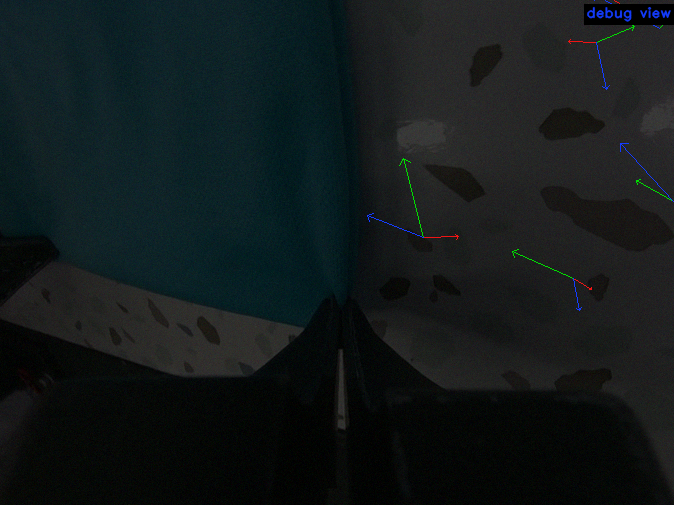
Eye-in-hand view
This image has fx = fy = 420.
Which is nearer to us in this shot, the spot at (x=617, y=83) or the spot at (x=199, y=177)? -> the spot at (x=617, y=83)
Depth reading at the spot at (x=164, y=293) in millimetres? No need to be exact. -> ~208 millimetres
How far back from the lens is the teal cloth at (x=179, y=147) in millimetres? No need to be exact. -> ~154 millimetres
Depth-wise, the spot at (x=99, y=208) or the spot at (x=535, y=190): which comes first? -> the spot at (x=535, y=190)
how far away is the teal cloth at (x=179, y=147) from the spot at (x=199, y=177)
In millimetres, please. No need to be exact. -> ~13 millimetres
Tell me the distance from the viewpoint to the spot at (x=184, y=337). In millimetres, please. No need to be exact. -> ~242 millimetres
